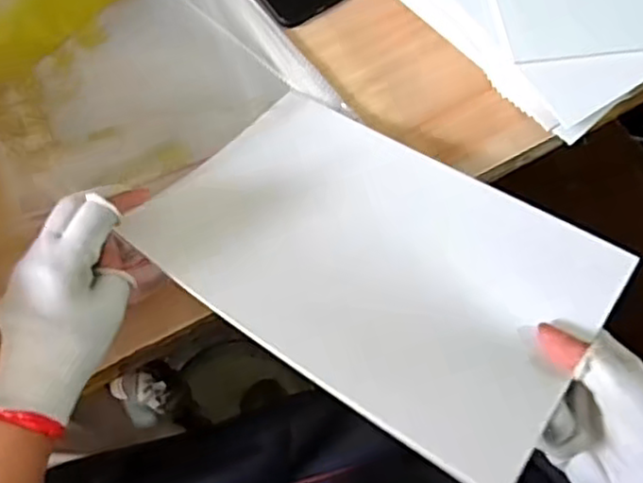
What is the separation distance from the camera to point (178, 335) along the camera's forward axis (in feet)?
1.716

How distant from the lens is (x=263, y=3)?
0.594m

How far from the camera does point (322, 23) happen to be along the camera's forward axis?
600mm

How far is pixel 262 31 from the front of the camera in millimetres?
584

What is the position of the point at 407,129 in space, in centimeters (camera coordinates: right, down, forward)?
(7.2, -9.6, 56.9)

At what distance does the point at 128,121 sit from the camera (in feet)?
1.836

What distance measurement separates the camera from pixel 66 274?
0.393m

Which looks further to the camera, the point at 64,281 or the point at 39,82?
the point at 39,82

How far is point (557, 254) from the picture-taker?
47.5 centimetres

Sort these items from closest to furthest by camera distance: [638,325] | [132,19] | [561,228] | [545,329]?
[545,329] → [561,228] → [132,19] → [638,325]

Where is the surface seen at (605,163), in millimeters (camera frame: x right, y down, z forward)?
(406, -116, 994)

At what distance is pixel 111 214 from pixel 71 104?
20.0 cm

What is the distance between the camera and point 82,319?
0.406m

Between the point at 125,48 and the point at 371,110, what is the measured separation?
229mm

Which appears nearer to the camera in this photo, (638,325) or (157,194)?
(157,194)

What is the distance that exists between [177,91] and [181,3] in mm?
89

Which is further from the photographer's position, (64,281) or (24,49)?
(24,49)

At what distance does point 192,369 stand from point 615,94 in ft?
2.438

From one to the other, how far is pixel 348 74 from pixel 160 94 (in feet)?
0.555

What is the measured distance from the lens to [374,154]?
517 mm

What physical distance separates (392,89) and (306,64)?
79mm

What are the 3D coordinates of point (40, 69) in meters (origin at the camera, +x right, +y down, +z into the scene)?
(-0.251, -0.153, 0.562)

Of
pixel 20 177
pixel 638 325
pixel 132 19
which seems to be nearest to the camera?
pixel 20 177
